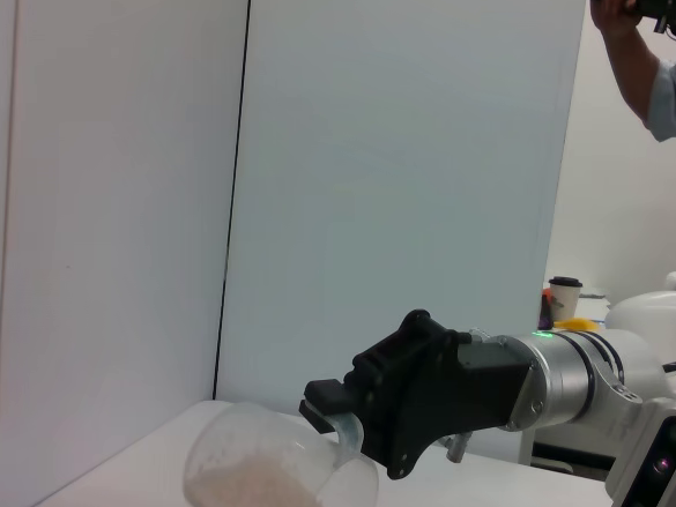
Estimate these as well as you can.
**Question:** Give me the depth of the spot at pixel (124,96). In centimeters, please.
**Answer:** Its depth is about 66 centimeters.

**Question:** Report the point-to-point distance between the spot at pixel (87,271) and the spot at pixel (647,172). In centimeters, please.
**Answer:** The distance is about 219 centimeters.

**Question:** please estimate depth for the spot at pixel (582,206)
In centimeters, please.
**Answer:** Roughly 247 centimeters from the viewpoint.

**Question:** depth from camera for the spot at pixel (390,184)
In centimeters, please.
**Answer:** It's roughly 86 centimeters from the lens.

